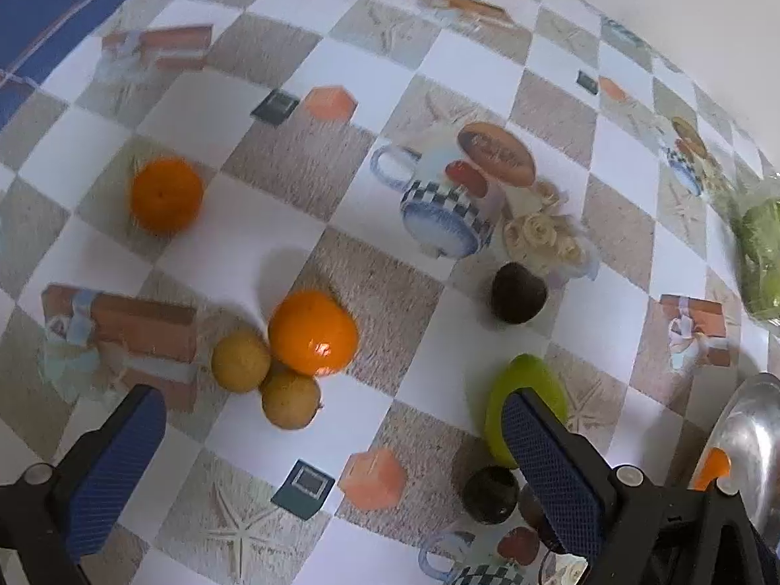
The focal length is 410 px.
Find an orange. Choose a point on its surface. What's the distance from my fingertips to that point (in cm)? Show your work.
Where the fingertips would meet: at (329, 374), depth ≈ 13.1 cm
Orange: at (314, 336), depth ≈ 15.3 cm
Ahead = object depth - fingertip depth = 15.3 - 13.1 = 2.2 cm
Right of the fingertips ≈ -0.6 cm
Down from the fingertips ≈ -0.9 cm
Total distance = √(ahead² + right² + down²) = √(2.2² + (-0.6)² + (-0.9)²) = 2.5 cm
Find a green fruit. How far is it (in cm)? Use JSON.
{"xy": [526, 371], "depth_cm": 16.0}
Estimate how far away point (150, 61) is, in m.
0.232
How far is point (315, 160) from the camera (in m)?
0.212
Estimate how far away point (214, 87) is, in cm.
22.5
